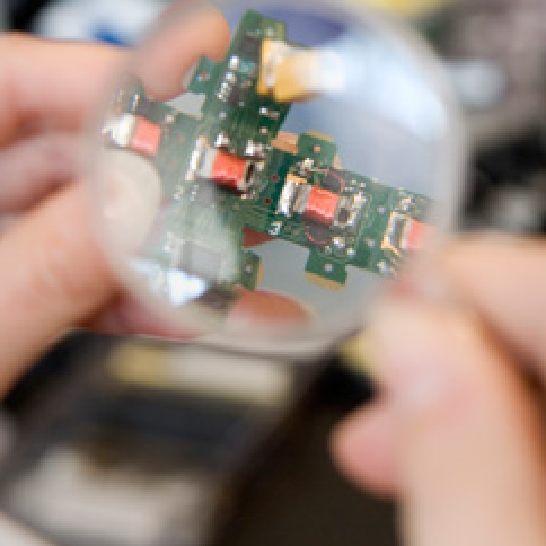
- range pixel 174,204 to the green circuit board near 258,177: 0.5 in
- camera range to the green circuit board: 8.1 in
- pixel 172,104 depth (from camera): 8.1 in
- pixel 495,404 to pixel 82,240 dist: 2.5 in
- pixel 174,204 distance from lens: 8.2 in
